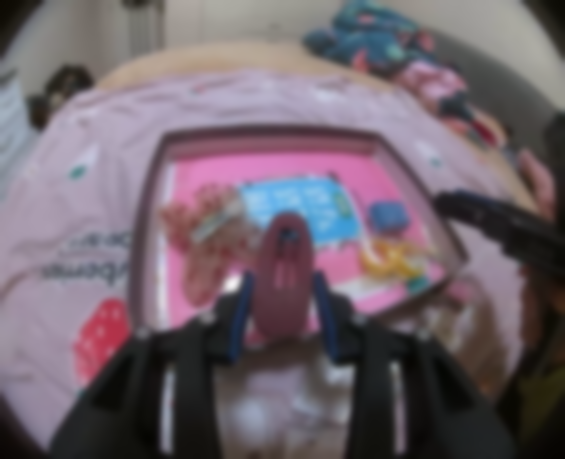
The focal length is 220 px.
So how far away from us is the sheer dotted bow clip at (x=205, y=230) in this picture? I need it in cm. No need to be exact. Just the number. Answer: 15
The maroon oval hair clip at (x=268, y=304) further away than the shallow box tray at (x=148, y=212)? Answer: no
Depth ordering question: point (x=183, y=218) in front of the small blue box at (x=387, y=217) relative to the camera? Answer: yes
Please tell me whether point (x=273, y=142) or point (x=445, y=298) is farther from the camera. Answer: point (x=273, y=142)
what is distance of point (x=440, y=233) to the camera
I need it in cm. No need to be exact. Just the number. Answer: 21
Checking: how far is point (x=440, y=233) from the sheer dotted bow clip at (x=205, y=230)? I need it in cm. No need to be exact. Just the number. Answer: 25
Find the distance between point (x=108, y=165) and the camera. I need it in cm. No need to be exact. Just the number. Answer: 20
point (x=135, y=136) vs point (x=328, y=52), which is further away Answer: point (x=328, y=52)
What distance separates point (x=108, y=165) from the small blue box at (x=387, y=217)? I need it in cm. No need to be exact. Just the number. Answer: 33
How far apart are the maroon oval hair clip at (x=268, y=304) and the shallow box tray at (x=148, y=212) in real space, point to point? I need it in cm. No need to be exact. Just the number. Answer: 13
